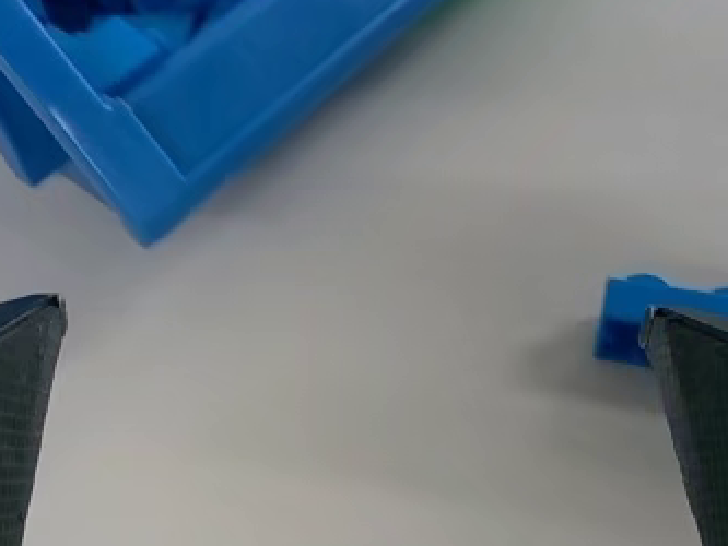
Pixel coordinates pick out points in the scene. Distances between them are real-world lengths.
| distance between the point at <125, 29> and the point at <420, 73> | 8.2 cm. |
| Euclidean distance the point at <401, 79> to the point at <508, 335> | 9.2 cm. |
| depth reading for the point at <108, 182> | 17.8 cm. |
| distance camera to the point at <420, 73> | 24.4 cm. |
| Euclidean the point at <613, 289>–the point at <230, 127> | 8.8 cm. |
| the point at <230, 127> depth value | 19.0 cm. |
| viewer distance to the point at <401, 79> | 24.3 cm. |
